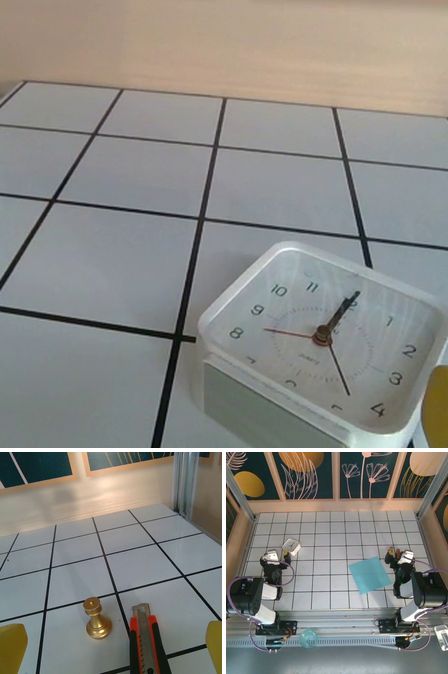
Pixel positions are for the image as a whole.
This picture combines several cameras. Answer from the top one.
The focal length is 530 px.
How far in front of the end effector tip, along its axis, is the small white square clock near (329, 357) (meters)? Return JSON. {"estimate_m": 0.088}
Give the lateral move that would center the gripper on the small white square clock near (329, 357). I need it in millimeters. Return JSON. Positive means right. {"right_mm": 67}
